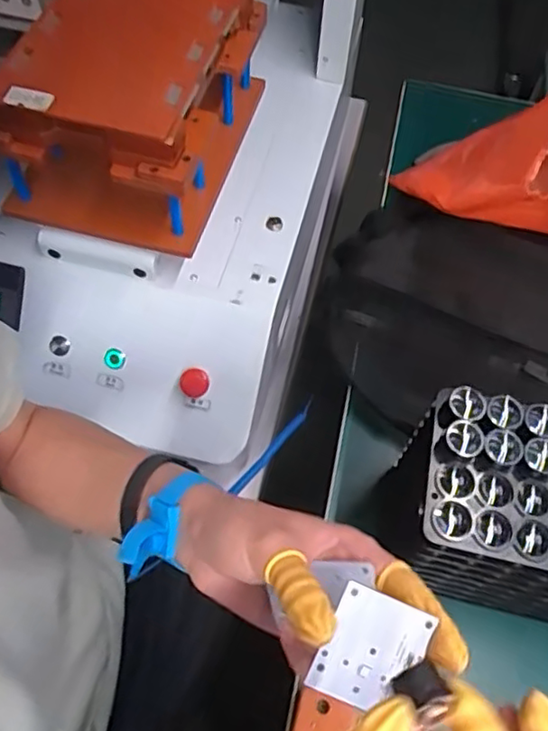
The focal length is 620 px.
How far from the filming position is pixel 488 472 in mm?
374

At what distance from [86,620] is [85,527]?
0.146 meters

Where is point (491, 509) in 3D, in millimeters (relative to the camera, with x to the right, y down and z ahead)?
(128, 84, 363)

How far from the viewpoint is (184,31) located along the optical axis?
1.808 ft

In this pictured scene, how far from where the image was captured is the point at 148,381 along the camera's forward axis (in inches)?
25.40

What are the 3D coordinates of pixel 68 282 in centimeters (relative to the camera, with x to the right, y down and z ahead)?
(-20.9, -8.4, 63.3)

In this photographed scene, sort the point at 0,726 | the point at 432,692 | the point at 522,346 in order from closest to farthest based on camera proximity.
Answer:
the point at 432,692
the point at 0,726
the point at 522,346

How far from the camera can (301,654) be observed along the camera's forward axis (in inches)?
12.23

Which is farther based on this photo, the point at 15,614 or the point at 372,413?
the point at 372,413

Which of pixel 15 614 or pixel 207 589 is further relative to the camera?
pixel 15 614

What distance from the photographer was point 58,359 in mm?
650

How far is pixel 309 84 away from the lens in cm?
79.0

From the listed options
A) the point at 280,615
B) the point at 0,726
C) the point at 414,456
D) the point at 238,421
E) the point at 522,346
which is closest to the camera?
the point at 280,615

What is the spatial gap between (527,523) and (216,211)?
46.1 centimetres

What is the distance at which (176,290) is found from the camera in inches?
24.43

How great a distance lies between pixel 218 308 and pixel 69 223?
16.3 cm

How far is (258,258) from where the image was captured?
0.648 m

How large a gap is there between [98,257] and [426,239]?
32.1cm

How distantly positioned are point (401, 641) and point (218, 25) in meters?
0.530

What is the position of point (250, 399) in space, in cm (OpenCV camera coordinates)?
(-2.3, 3.4, 62.4)

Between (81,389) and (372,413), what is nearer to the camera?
(372,413)

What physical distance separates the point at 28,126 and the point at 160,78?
0.116 m

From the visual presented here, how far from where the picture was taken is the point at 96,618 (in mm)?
546
